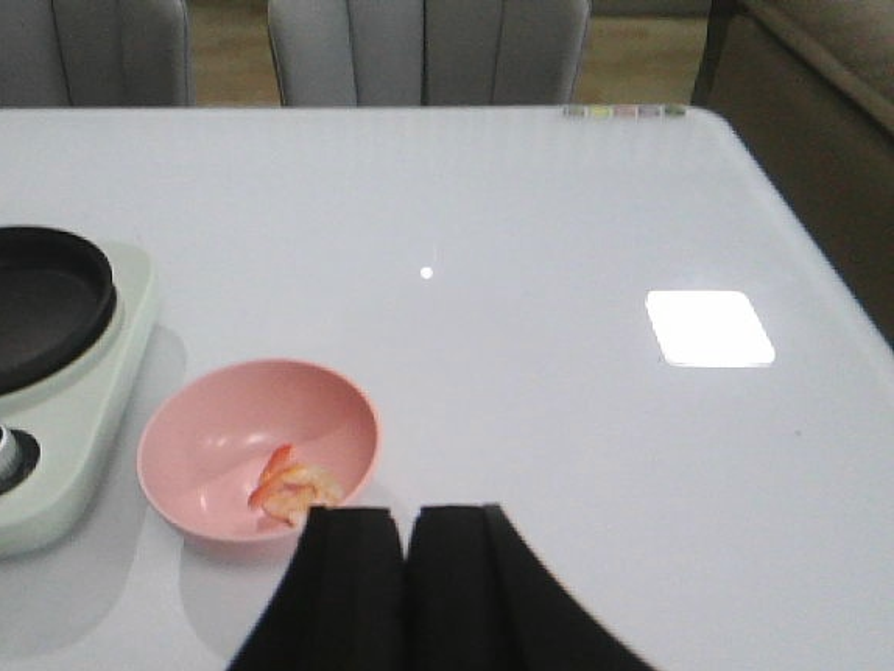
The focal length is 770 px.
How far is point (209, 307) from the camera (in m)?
0.601
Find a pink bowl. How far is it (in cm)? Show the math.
Position in the image: (211, 439)
Edge pixels: (155, 505), (361, 391)
Size in pixels = √((361 − 155)² + (505 − 391)²) = 235 px
True size ≈ 13.0 cm
Distance from the camera = focal length × true size / size in pixels = 770 × 13.0 / 235 = 42.6 cm
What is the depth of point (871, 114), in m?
1.144
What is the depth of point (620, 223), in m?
0.684
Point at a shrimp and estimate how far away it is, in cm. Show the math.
Position in the image: (293, 486)
Edge pixels: (281, 519), (313, 465)
Size in pixels = √((313 − 281)² + (519 − 465)²) = 63 px
True size ≈ 3.6 cm
Distance from the camera = focal length × true size / size in pixels = 770 × 3.6 / 63 = 44.0 cm
